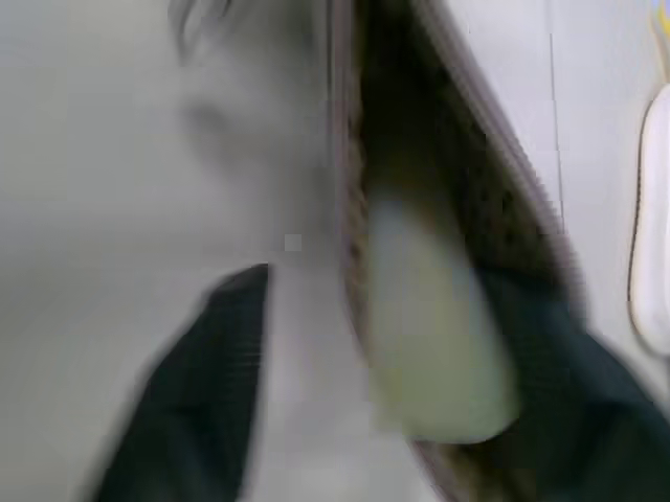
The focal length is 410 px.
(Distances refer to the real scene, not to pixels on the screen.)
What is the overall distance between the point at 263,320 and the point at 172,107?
8.6cm

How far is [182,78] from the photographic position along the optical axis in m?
0.132

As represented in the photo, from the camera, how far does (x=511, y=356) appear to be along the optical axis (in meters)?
0.086

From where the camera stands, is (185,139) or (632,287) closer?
(185,139)

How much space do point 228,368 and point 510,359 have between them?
0.188 ft

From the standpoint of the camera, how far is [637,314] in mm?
312

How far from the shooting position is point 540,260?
3.88 inches

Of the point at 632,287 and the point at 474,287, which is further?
the point at 632,287

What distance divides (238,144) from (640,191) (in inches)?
12.89

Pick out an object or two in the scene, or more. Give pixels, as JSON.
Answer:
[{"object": "pale-yellow highlighter", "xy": [429, 336]}]

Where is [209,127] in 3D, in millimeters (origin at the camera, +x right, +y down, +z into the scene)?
(-39, -41, 136)

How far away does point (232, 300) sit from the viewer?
0.081 metres

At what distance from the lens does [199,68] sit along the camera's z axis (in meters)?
0.135

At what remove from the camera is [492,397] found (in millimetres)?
91

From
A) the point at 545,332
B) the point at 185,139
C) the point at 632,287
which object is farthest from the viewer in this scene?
the point at 632,287

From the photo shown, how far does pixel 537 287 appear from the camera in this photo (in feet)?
0.294

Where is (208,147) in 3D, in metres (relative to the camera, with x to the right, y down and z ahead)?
(-0.040, -0.034, 0.135)
